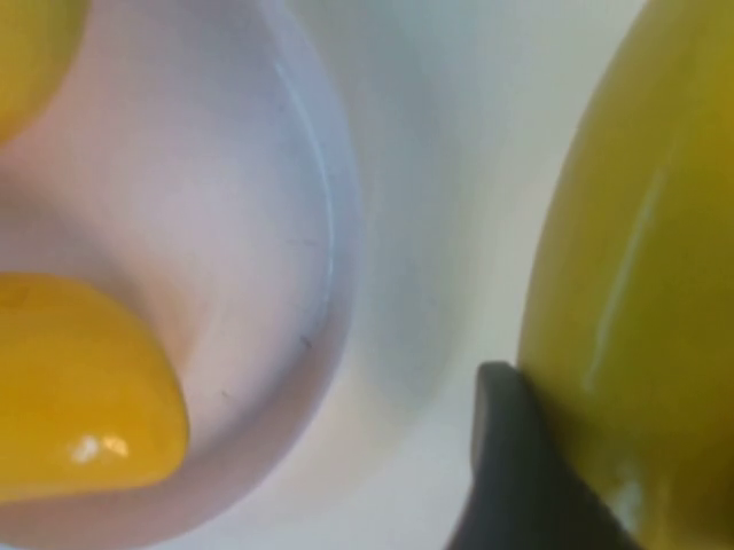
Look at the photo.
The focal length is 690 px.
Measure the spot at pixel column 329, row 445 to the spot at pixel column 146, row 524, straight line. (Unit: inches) Just about 2.5 in.
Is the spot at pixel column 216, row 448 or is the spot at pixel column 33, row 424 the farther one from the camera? The spot at pixel column 216, row 448 is deeper.
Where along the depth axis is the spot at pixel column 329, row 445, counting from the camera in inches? That's 8.5 in.
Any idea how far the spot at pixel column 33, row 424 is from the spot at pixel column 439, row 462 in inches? The distance is about 4.5 in.
